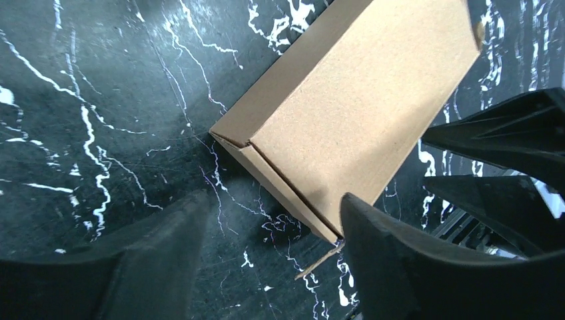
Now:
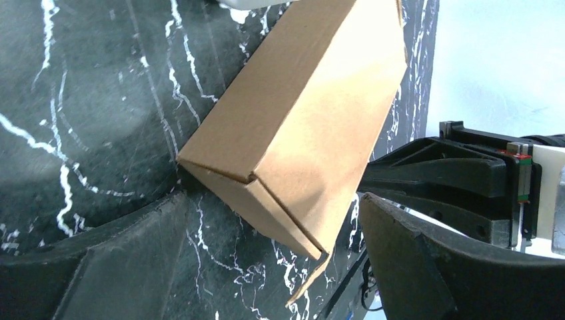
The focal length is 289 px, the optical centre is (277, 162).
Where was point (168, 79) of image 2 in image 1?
[165, 30]
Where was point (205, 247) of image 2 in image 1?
[224, 188]
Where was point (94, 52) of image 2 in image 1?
[95, 12]
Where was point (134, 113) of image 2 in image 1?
[137, 62]
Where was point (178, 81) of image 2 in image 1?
[177, 32]
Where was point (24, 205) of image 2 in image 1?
[59, 135]
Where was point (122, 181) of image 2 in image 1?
[134, 120]
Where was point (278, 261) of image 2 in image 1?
hidden
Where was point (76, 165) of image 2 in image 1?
[93, 106]
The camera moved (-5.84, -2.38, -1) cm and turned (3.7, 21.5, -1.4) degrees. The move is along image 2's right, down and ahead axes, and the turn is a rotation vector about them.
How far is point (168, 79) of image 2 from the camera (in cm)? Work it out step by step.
Match in image 1: (165, 30)
Lens distortion: small
Without the rotation = (165, 30) rotated by (-3.7, -21.5, 1.4) degrees = (22, 17)
Shift in x = 22 - 168 = -146 px
Pixels from centre = 22 - 277 = -255 px
Depth = (focal length * move right - pixels from centre * move ahead) / shift = (289 * (-5.84) - (-255) * (-1)) / (-146) = (-1687.76 - 255) / (-146) = -1942.76 / (-146) = 13.3 cm
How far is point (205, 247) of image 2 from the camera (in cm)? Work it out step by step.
Match in image 1: (224, 188)
Lens distortion: small
Without the rotation = (224, 188) rotated by (-3.7, -21.5, 1.4) degrees = (95, 210)
Shift in x = 95 - 205 = -110 px
Pixels from centre = 95 - 277 = -182 px
Depth = (focal length * move right - pixels from centre * move ahead) / shift = (289 * (-5.84) - (-182) * (-1)) / (-110) = (-1687.76 - 182) / (-110) = -1869.76 / (-110) = 17.0 cm
